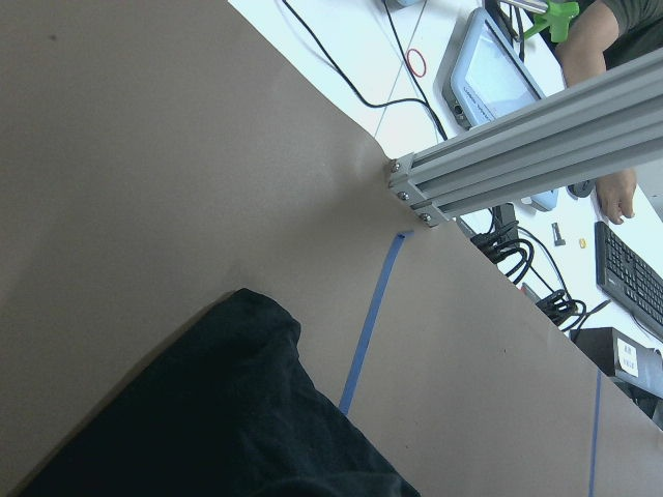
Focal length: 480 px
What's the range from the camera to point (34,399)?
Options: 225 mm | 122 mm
225 mm

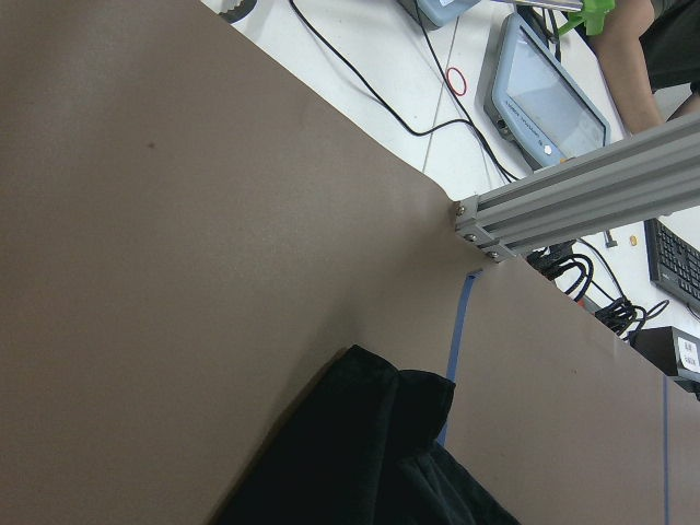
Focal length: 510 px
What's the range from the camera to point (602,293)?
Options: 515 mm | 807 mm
807 mm

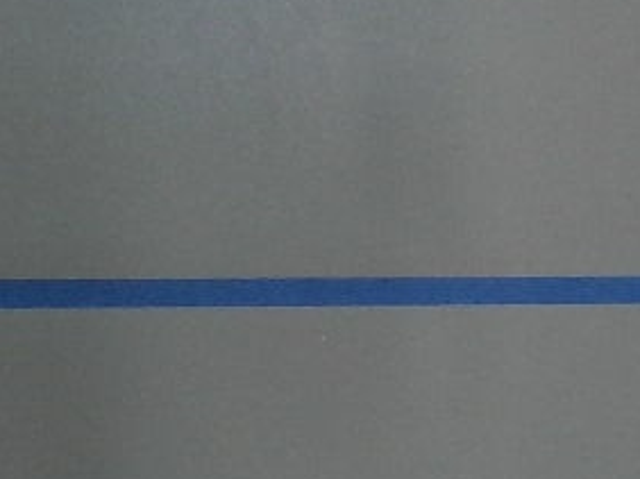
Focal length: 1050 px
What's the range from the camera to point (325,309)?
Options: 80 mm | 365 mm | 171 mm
365 mm

